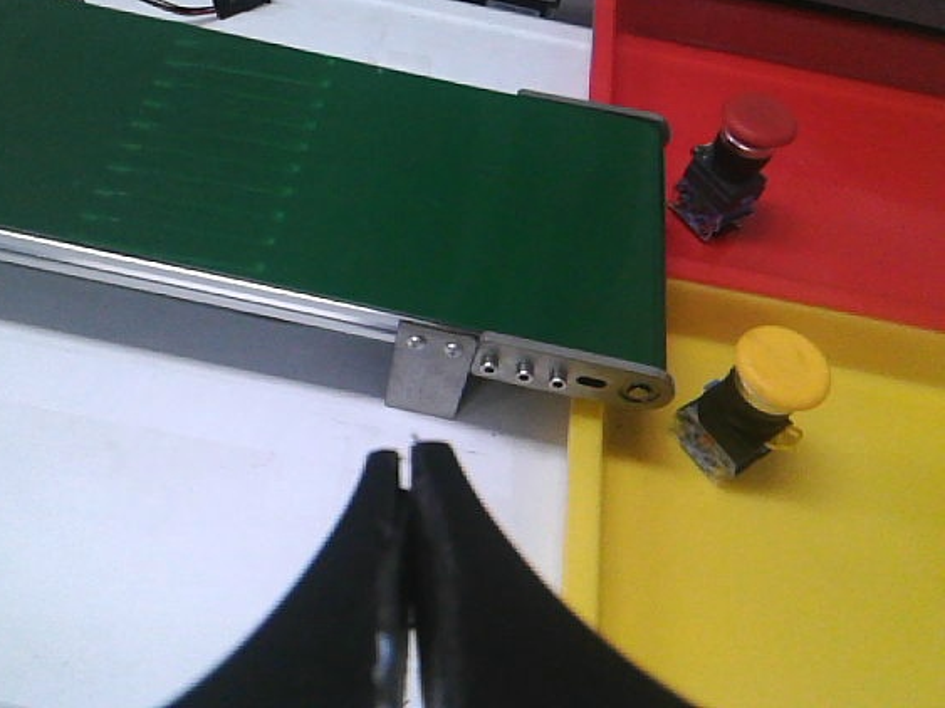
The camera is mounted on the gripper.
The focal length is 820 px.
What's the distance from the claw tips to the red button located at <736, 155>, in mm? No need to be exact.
363 millimeters
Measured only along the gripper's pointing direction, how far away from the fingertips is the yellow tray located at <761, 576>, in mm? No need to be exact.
192 millimeters
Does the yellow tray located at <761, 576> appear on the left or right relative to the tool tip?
right
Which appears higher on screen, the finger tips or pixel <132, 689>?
the finger tips
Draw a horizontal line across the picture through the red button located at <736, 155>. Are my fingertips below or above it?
below
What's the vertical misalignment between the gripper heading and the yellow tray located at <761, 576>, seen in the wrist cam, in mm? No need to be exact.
down 169 millimeters
